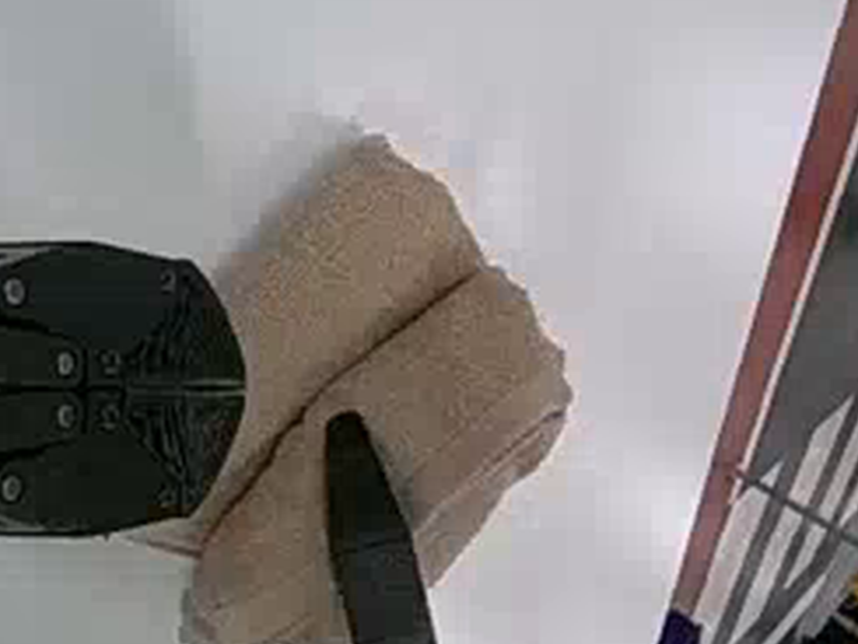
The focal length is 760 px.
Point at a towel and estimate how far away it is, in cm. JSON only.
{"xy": [369, 267], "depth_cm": 27.6}
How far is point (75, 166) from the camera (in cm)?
20.9
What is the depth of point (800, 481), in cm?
480.1
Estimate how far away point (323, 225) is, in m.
0.263
